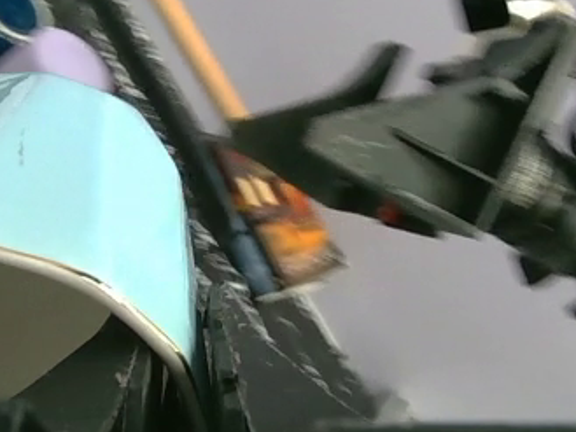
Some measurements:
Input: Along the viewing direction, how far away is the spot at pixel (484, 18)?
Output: It's about 37.9cm away.
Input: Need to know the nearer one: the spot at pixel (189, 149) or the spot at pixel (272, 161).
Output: I'd say the spot at pixel (272, 161).
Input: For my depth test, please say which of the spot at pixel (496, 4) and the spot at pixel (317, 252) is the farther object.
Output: The spot at pixel (317, 252), by depth.
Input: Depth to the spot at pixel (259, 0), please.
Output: Around 86.4cm.
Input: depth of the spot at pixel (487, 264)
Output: Looks like 83.8cm.
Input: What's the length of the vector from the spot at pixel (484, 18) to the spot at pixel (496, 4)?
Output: Estimated: 1.1cm.
